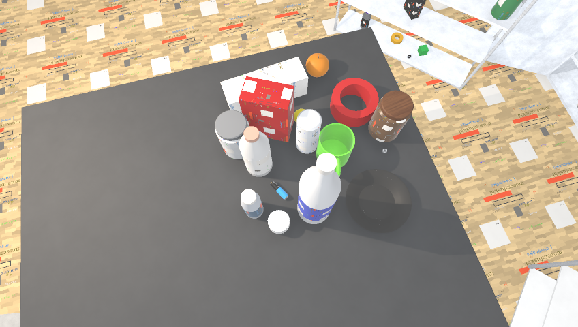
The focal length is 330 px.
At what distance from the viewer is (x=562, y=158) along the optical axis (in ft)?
5.550

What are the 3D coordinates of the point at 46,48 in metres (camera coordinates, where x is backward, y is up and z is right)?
(-1.953, 0.678, -1.421)

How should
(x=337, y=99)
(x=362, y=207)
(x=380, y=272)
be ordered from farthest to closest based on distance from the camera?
(x=337, y=99) > (x=362, y=207) > (x=380, y=272)

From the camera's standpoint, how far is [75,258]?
739 millimetres

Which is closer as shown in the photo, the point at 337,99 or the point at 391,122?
the point at 391,122

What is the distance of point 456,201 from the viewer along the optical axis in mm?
1615

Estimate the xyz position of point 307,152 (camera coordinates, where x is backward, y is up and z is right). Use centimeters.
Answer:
(-81.5, 2.6, 4.4)

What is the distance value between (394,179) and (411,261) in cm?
18.6

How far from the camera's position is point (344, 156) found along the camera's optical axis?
739 millimetres

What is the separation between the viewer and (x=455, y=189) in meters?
1.637

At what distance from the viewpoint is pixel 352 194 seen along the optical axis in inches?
30.43

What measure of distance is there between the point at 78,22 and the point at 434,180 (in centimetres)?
222.1

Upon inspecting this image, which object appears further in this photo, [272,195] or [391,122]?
[272,195]

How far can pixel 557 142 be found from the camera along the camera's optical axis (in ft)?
5.650

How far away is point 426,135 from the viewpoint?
1741mm

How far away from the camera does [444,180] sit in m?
1.655

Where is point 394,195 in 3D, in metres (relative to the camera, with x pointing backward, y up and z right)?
(-0.780, -0.074, 0.247)

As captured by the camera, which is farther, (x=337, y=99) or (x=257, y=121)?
(x=337, y=99)

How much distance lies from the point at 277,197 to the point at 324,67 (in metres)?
0.356

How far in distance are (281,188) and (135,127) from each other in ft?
1.344

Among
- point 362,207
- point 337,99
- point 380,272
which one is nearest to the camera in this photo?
point 380,272

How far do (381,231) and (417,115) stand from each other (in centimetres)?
122.2

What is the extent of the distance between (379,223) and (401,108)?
0.259 metres
